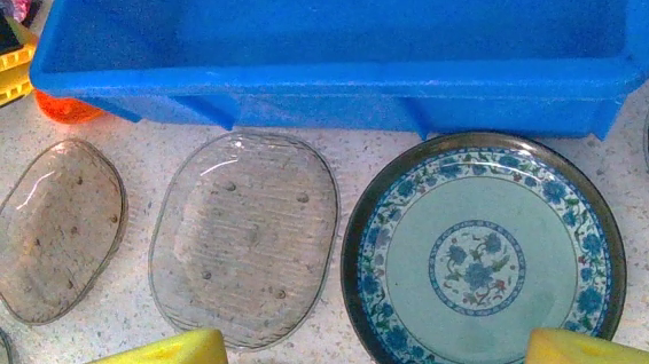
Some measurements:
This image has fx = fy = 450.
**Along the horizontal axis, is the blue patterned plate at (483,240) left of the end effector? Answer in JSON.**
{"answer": false}

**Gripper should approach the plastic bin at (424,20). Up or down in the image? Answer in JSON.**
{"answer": "up"}

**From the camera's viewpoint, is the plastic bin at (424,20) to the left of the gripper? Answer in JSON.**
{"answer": false}

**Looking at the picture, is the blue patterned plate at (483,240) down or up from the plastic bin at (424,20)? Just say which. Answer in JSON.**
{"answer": "down"}

